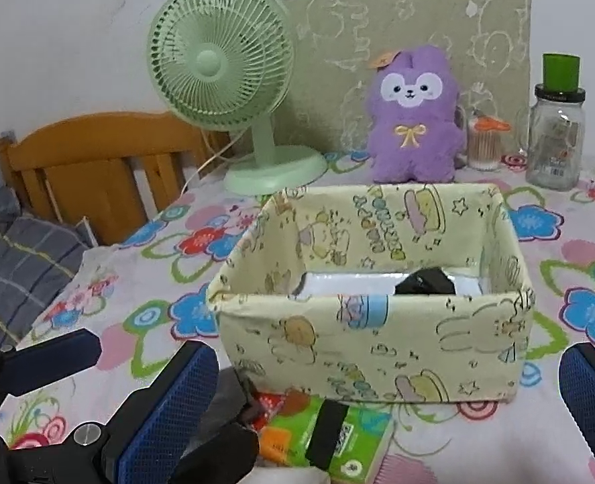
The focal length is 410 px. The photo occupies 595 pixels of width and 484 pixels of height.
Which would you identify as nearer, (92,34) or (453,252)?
(453,252)

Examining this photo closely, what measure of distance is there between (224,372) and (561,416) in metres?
0.23

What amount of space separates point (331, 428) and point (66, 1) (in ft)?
3.53

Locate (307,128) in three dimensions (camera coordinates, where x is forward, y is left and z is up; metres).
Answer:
(0.743, -0.014, 0.207)

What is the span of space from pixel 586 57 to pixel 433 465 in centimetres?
63.0

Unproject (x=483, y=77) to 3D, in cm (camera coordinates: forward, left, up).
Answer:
(57.8, -29.0, 26.7)

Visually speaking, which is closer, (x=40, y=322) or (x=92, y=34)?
(x=40, y=322)

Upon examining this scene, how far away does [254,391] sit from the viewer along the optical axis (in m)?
0.30

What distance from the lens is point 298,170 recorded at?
25.29 inches

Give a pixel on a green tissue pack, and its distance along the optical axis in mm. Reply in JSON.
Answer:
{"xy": [337, 436], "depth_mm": 233}

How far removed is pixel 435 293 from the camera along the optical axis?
0.30 meters

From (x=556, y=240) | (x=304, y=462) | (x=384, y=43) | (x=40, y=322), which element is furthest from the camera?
(x=384, y=43)

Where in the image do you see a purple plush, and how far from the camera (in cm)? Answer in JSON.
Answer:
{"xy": [414, 117], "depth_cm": 54.2}

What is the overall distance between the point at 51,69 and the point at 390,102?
35.92 inches

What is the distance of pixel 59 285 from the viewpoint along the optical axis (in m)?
0.88

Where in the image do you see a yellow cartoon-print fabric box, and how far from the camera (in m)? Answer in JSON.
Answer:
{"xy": [378, 339], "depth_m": 0.231}

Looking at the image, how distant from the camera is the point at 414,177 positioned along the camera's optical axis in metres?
0.57

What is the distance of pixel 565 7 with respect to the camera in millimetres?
462

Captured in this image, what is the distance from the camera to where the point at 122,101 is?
0.86 meters

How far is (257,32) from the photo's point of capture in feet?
1.55
